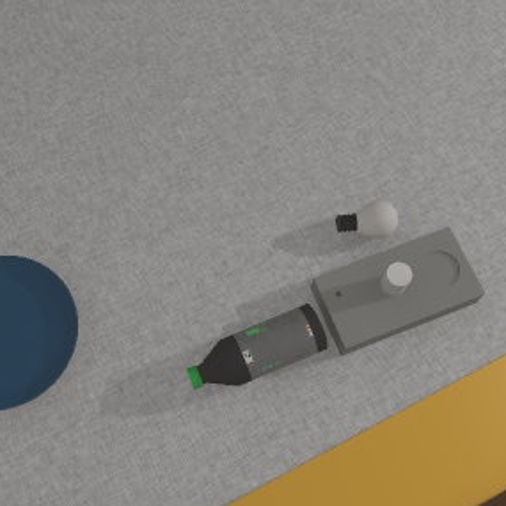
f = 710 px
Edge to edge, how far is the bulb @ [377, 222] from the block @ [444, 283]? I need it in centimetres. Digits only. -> 2.3
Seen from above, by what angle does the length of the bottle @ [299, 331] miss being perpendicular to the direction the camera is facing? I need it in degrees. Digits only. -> 24
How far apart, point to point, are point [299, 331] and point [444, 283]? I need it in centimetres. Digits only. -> 21.4
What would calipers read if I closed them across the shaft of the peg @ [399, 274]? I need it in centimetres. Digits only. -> 3.3
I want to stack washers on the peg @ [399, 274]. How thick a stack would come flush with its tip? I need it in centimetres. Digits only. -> 4.4
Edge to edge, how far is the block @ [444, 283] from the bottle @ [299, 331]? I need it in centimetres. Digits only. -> 2.0
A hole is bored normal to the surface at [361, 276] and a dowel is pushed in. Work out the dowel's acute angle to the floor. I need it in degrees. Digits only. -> 90
